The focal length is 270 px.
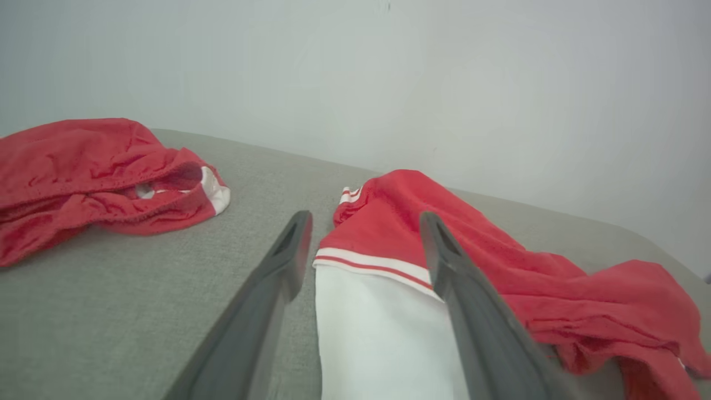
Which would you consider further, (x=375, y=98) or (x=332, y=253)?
(x=375, y=98)

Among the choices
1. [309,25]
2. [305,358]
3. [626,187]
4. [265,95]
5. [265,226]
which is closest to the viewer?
[305,358]

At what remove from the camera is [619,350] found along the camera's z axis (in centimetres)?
17.8

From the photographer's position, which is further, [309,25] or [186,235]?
[309,25]

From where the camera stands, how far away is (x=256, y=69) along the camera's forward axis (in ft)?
1.685

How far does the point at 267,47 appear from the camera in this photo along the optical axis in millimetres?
496

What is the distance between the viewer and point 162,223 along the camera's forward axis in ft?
0.743

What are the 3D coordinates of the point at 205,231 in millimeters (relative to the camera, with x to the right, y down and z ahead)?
(-136, 18, 241)

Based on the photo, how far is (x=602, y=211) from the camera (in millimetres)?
710

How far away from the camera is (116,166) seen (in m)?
0.251

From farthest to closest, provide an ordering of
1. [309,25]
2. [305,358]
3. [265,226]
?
[309,25], [265,226], [305,358]

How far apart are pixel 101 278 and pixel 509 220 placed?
18.96 inches

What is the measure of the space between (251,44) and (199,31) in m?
0.095

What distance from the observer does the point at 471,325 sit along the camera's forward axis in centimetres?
6.7

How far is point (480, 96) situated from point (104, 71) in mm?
754

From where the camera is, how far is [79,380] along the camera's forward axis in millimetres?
140

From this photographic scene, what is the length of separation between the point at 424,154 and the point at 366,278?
45.1 centimetres

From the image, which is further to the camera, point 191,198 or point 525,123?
point 525,123

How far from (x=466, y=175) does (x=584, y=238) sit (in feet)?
0.890

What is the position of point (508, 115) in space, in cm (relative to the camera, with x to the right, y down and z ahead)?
(32.9, -20.7, 57.2)

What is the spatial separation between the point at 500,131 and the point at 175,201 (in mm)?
621

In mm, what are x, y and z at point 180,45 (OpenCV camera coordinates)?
(-327, -310, 488)

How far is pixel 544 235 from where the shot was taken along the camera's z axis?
0.401 metres
